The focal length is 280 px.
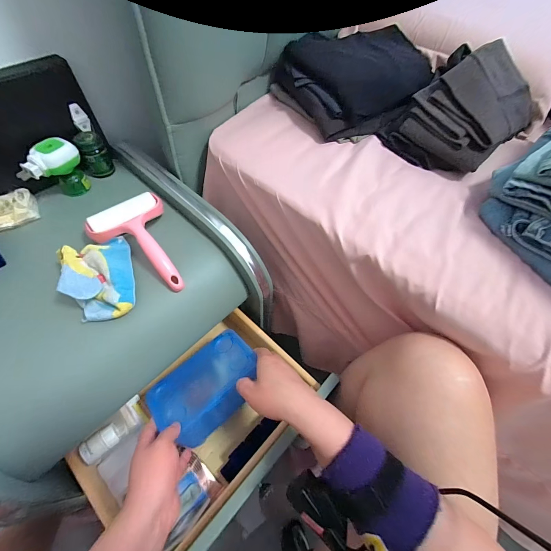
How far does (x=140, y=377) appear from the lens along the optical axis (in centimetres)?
46.3

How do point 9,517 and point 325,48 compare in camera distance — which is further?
point 325,48

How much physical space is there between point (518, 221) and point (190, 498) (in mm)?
581

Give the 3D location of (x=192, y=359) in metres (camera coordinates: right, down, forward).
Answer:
(-0.141, 0.143, 0.480)

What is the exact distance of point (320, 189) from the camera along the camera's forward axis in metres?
0.404

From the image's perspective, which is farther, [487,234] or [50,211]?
[50,211]

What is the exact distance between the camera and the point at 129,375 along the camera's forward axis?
45.9 cm

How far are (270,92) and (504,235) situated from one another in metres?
0.468

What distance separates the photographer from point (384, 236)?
369mm

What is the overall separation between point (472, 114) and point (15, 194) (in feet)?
2.303

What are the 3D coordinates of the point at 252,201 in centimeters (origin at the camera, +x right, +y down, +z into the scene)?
(-3.8, -12.0, 45.8)

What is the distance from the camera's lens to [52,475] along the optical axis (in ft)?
1.255

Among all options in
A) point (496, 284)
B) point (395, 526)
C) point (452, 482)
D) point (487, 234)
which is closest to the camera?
point (395, 526)

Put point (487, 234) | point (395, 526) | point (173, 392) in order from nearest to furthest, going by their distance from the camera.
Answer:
1. point (395, 526)
2. point (487, 234)
3. point (173, 392)

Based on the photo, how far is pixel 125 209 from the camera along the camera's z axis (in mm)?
443

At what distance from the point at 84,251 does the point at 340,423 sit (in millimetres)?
404

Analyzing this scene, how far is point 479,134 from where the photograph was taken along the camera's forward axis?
1.284 feet

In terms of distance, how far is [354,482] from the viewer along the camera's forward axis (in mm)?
267

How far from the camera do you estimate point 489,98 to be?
1.331ft

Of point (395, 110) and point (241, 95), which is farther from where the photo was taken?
point (241, 95)

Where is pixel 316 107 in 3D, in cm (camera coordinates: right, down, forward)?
(6.4, -26.4, 44.2)

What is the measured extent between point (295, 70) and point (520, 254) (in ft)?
1.457

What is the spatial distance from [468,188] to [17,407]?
0.705 m
